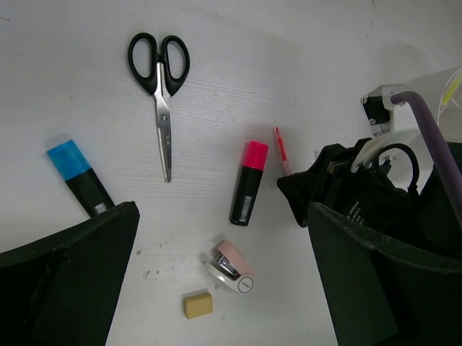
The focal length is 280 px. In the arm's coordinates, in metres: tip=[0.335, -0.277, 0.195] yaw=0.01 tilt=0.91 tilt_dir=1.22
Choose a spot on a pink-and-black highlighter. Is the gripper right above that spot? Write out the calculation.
Pink-and-black highlighter: pixel (255, 154)
Going straight down, the gripper lands at: (161, 183)
Gap right in the picture ≈ 0.110 m
Gap up in the picture ≈ 0.032 m
Picture right, in the arm's axes = (cos(yaw), sin(yaw)) = (cos(0.01), sin(0.01)) = (1.000, 0.010)
Picture up, in the arm's axes = (-sin(yaw), cos(yaw)) = (-0.010, 1.000)
Move = gap right × picture right + gap up × picture up = 0.110 × (1.000, 0.010) + 0.032 × (-0.010, 1.000) = (0.110, 0.033) m
Target = tip + move = (0.335, -0.277) + (0.110, 0.033) = (0.445, -0.244) m
Length of the move = √(0.110² + 0.033²) = 0.115 m
Lined up (within 0.02 m)? 0.115 ≥ 0.02, so no
